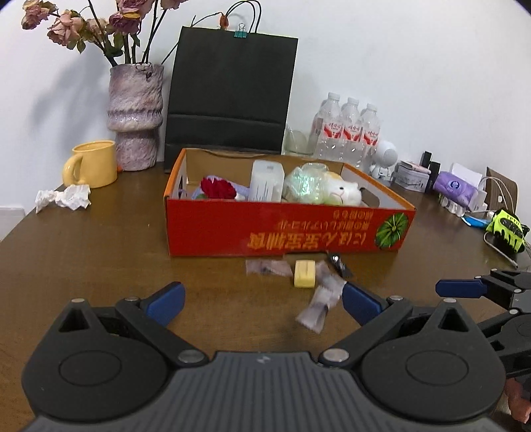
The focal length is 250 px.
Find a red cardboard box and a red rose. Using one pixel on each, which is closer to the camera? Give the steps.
Red cardboard box: pixel (201, 227), depth: about 25.1 cm
Red rose: pixel (216, 189), depth: about 30.9 cm
Compare the depths: 25.1 < 30.9
Answer: red cardboard box
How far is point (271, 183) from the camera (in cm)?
30.7
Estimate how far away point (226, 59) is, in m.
0.436
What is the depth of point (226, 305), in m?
0.218
